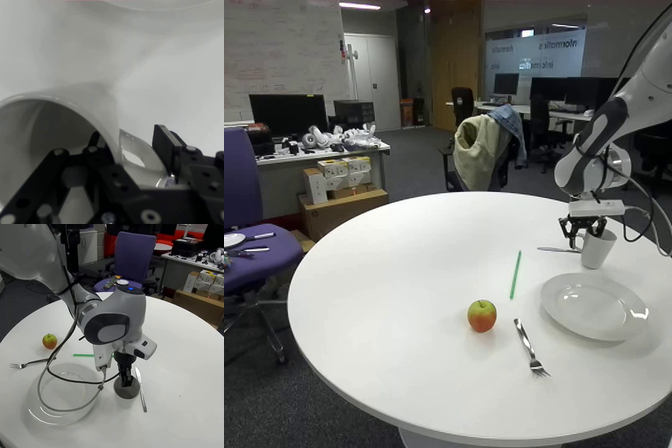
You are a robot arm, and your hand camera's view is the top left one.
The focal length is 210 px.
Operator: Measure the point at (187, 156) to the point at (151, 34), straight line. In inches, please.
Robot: I'd say 4.8 in.
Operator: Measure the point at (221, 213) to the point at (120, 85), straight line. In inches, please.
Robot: I'd say 6.1 in.
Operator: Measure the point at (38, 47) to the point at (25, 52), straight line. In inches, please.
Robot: I'd say 0.5 in.
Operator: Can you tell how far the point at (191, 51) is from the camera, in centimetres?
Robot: It's roughly 20.5 cm from the lens.
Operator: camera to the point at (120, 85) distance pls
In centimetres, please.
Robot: 21.5 cm or so.
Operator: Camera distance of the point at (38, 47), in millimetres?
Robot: The depth is 201 mm.
